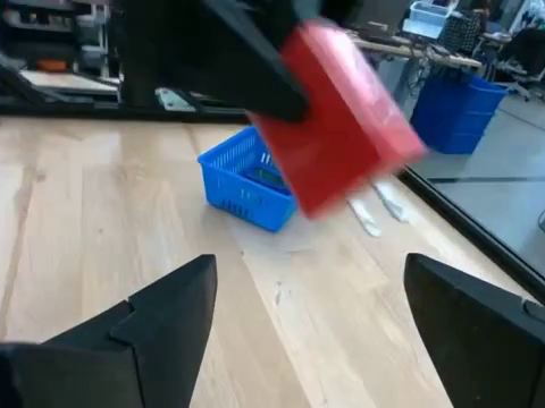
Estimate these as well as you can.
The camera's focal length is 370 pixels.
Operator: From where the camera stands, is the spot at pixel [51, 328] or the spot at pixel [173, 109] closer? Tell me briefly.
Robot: Going with the spot at pixel [51, 328].
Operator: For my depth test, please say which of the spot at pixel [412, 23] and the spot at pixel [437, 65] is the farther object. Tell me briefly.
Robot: The spot at pixel [437, 65], by depth.
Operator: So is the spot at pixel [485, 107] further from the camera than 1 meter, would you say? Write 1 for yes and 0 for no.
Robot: 1
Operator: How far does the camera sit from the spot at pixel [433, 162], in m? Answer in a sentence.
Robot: It's 3.0 meters away.
